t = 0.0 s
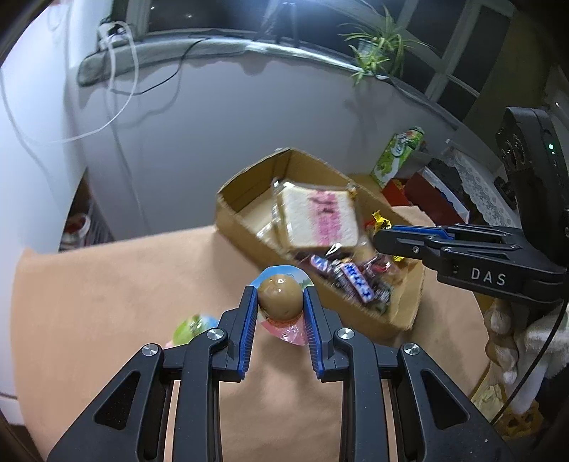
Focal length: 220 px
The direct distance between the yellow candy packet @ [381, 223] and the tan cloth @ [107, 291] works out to 11.5 inches.
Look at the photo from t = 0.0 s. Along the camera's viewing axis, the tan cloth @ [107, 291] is 7.4 inches out.
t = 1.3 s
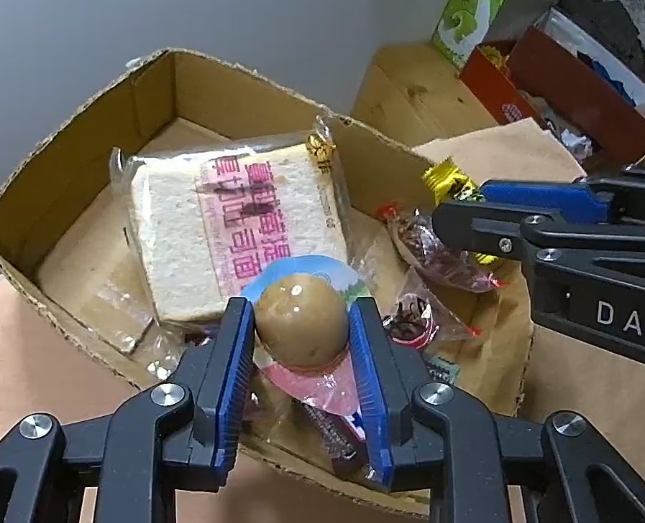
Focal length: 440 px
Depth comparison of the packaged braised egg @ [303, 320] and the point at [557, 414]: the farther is the packaged braised egg @ [303, 320].
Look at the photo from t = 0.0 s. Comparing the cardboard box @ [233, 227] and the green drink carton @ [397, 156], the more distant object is the green drink carton.
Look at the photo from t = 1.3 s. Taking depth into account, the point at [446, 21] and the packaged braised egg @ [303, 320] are 33.3 inches apart.
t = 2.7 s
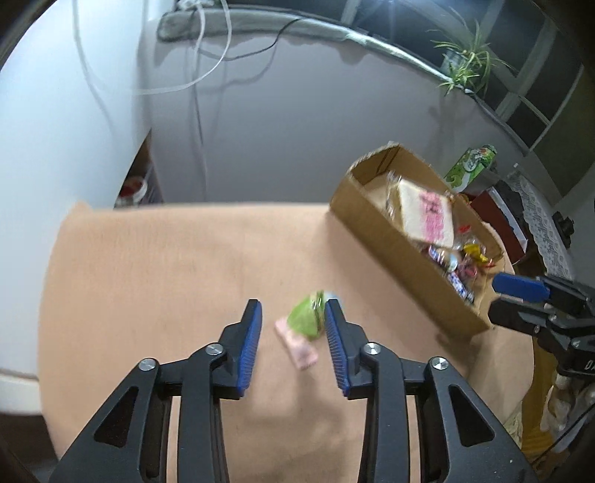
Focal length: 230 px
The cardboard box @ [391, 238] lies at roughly 8.8 inches from the camera.
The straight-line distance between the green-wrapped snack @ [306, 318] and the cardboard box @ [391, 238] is 4.7 inches.
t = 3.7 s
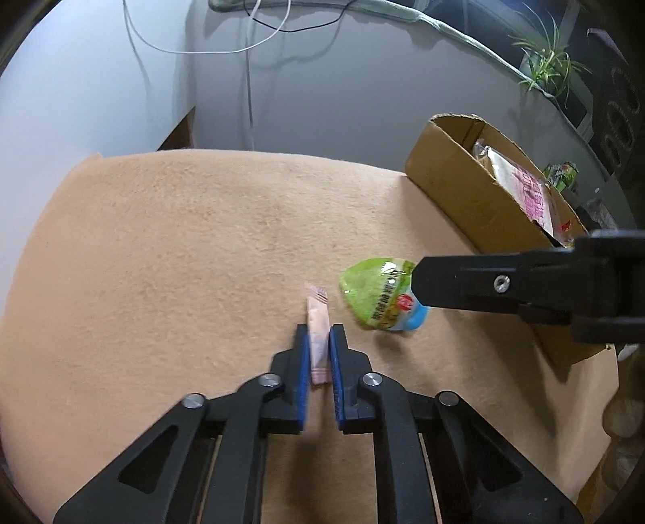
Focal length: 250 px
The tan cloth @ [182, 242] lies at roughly 5.4 inches from the camera.
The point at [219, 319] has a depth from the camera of 4.7 inches.
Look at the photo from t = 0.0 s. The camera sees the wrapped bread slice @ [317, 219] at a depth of 10.4 inches.
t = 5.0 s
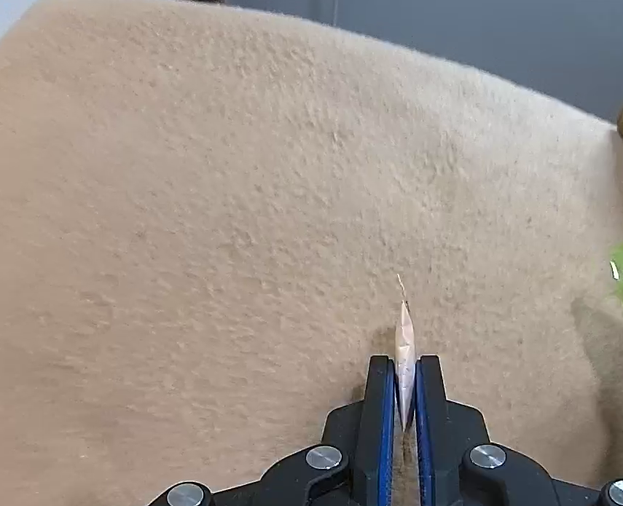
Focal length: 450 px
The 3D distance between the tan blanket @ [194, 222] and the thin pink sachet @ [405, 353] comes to 3.3 inches.
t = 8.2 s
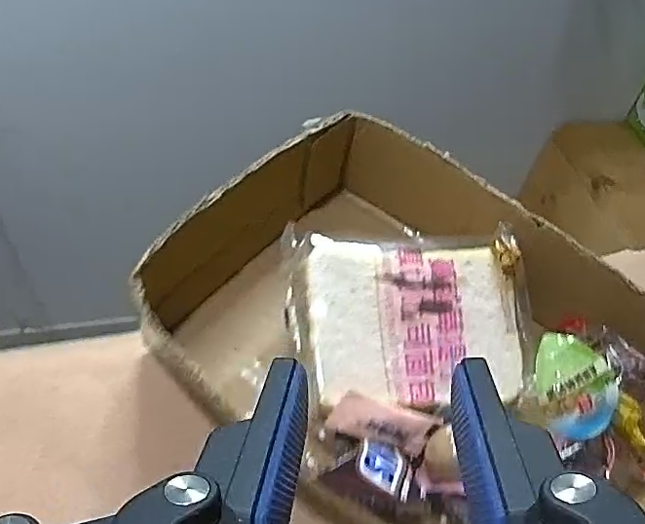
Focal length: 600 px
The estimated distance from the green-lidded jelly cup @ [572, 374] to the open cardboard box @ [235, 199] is 7.1 inches.
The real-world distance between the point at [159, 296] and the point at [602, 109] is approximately 31.6 inches.
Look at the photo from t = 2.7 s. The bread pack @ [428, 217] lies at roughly 10.1 inches from the camera.
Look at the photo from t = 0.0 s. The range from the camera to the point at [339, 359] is 2.7 inches.
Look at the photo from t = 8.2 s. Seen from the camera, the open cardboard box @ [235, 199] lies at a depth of 11.4 inches.
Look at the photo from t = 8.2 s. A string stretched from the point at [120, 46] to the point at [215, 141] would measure 7.1 inches.
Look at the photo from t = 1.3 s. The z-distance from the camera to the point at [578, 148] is 25.7 inches.
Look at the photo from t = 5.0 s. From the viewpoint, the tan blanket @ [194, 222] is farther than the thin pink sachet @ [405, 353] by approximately 1.4 inches.
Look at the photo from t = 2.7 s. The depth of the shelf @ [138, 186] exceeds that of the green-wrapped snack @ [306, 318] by 12.8 inches.
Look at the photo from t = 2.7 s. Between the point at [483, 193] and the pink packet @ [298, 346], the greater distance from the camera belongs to the point at [483, 193].
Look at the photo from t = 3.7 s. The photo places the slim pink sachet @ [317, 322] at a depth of 4.8 inches.
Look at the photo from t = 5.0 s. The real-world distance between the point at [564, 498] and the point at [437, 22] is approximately 25.7 inches.
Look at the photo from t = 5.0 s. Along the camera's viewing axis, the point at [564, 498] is 2.5 inches out.
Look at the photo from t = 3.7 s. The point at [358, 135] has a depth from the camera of 22.3 inches.
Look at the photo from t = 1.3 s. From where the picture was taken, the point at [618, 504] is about 2.1 inches away.
